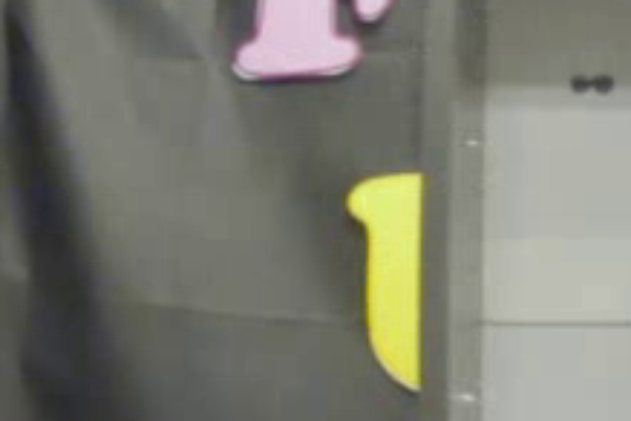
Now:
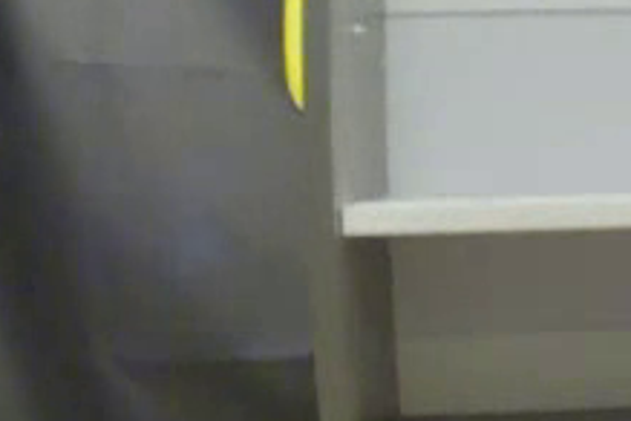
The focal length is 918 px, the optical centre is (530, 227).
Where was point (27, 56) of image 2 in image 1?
[106, 287]
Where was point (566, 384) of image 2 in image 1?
out of view
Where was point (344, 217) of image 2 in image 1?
out of view
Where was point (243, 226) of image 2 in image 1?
out of view
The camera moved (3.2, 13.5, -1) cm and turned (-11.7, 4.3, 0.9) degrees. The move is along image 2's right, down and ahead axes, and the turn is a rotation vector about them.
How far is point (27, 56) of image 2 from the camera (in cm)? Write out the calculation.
In image 1: (106, 287)
Lens distortion: too large to triangulate
Depth ≈ 108.1 cm
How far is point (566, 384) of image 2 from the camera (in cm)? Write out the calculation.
In image 1: out of view, so can't triangulate
Depth ≈ 77.0 cm
